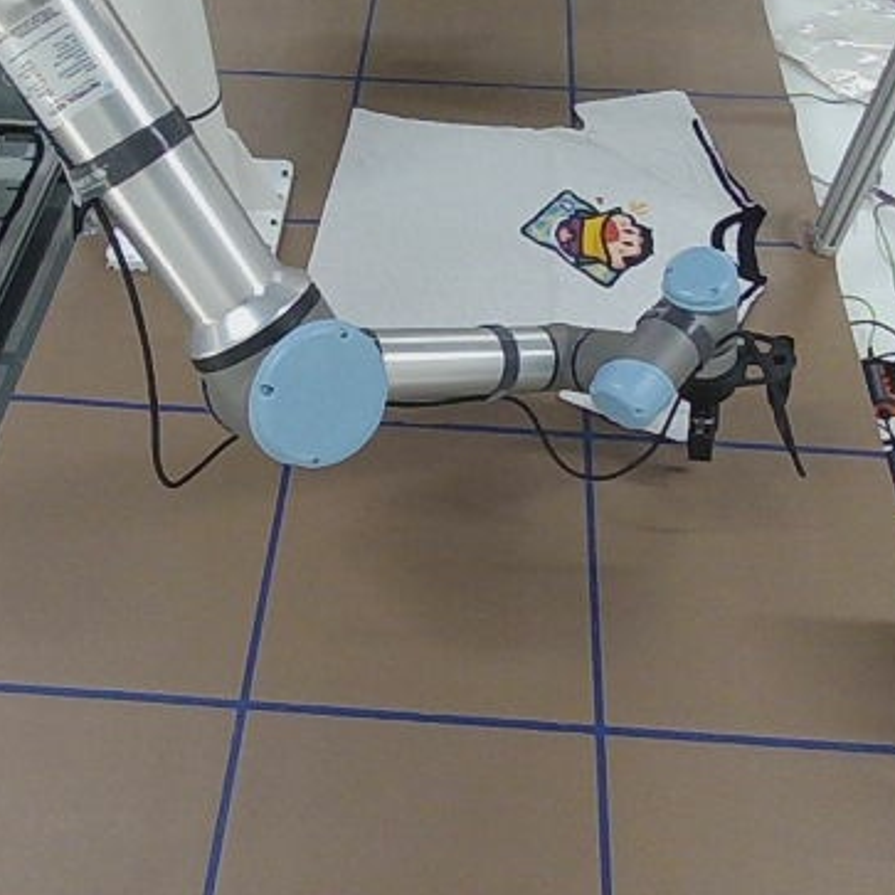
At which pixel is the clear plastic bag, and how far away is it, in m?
(849, 43), 1.971 m
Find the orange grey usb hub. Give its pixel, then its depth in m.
(888, 383), 1.379 m
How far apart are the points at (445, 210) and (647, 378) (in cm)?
69.4
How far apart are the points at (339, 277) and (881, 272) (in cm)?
93.3
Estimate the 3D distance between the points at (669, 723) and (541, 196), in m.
0.888
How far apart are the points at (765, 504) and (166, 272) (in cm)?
83.5
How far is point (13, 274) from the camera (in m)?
2.515
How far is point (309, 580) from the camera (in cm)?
111.2
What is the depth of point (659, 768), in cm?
98.4
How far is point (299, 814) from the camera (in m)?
0.956
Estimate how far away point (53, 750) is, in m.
0.993
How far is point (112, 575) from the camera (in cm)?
111.7
